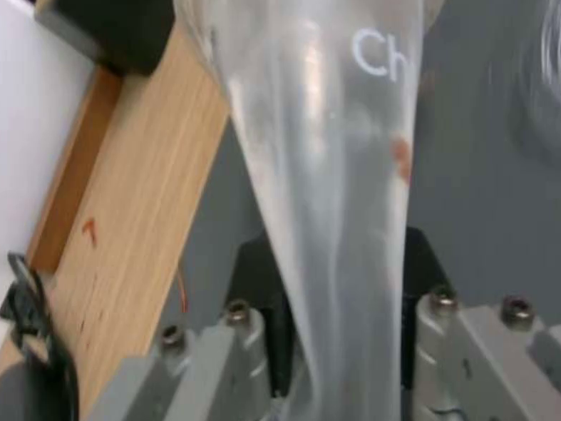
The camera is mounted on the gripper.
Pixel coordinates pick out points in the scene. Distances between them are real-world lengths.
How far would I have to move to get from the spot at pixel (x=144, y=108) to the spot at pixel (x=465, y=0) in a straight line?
24.8 cm.
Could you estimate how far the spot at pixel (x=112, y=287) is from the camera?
26.9 cm.
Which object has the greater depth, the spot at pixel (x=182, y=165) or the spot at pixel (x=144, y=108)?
The spot at pixel (x=144, y=108).
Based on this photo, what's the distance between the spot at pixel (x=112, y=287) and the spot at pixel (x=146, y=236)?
4.7 cm.
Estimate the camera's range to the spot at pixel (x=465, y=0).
13.3 cm.
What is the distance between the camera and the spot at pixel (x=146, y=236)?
25.2 cm.
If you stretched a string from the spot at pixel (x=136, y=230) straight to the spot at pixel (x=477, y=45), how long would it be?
23.3 cm.
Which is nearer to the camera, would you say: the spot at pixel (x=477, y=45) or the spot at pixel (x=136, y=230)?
The spot at pixel (x=477, y=45).
